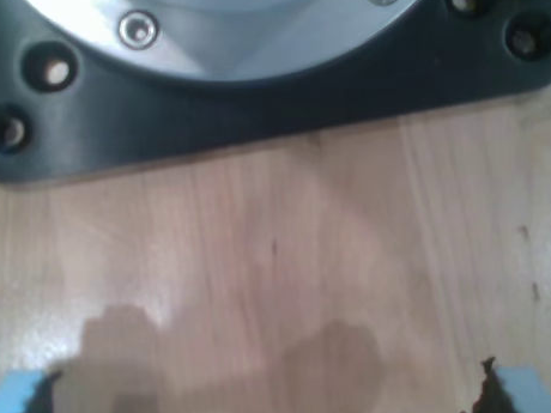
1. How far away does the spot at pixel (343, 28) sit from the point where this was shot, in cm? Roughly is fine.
Roughly 15 cm from the viewpoint.
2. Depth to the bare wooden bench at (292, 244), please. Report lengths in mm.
Maybe 174 mm.
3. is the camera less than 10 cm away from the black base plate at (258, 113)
nope
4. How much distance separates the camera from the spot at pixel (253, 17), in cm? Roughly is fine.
Approximately 13 cm.
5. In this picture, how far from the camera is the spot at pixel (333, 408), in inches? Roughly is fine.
7 in from the camera.
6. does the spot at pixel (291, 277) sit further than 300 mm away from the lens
nope
